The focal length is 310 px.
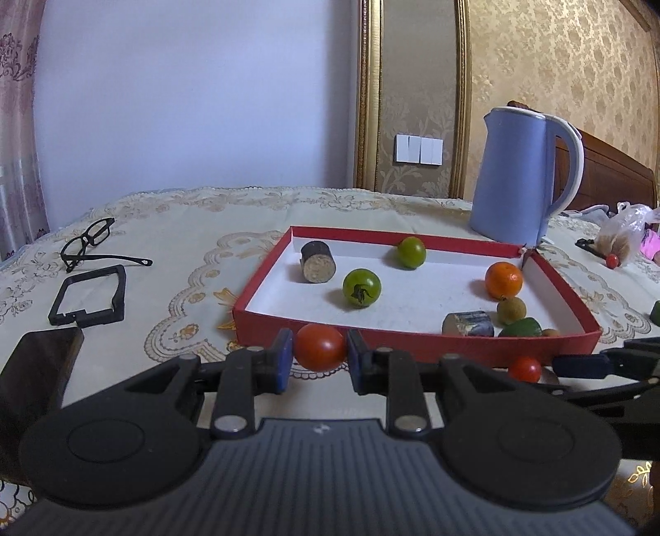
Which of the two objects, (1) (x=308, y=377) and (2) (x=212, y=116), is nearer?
(1) (x=308, y=377)

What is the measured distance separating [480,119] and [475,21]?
1.359ft

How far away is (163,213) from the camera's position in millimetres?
534

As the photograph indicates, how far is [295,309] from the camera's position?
272 mm

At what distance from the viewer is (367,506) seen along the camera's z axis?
0.127 ft

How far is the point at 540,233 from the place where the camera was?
16.96 inches

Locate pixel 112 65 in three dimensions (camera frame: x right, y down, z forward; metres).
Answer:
(-0.717, -0.671, 0.709)

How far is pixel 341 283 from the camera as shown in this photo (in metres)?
0.31

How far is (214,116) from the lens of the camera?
869mm

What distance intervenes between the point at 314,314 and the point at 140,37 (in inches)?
42.92

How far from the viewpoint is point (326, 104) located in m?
0.92

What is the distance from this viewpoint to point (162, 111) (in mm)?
825

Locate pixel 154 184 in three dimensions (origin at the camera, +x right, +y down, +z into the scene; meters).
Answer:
(-0.568, -0.259, 0.916)

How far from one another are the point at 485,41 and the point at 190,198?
1.17m

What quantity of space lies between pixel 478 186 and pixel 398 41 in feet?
2.10

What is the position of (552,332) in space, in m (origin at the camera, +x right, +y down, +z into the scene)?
(0.191, 0.060, 0.198)

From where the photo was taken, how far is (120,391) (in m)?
0.06

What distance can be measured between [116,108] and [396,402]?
1.15 meters

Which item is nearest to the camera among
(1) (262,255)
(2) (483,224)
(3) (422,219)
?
(1) (262,255)

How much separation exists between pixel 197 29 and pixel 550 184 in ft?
3.48

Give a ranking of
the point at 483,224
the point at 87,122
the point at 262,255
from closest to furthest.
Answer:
the point at 262,255, the point at 483,224, the point at 87,122

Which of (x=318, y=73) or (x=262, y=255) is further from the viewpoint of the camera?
(x=318, y=73)

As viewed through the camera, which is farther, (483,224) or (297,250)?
(483,224)
